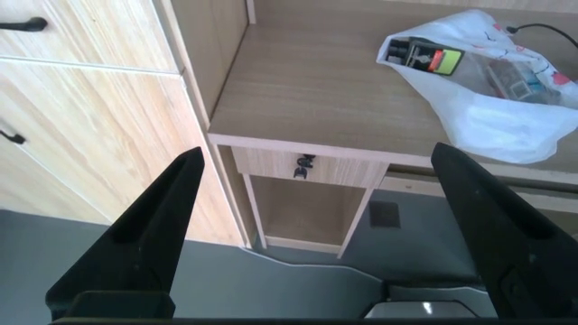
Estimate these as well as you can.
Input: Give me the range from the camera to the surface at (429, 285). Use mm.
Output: 1002 mm
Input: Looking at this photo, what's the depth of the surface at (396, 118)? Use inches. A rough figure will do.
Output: 19 in
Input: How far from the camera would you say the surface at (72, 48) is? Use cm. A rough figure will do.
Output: 38 cm
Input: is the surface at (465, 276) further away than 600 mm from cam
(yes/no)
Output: yes
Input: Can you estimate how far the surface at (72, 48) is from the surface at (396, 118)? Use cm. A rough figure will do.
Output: 48 cm
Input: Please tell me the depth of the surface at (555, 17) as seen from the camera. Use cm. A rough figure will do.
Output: 66 cm
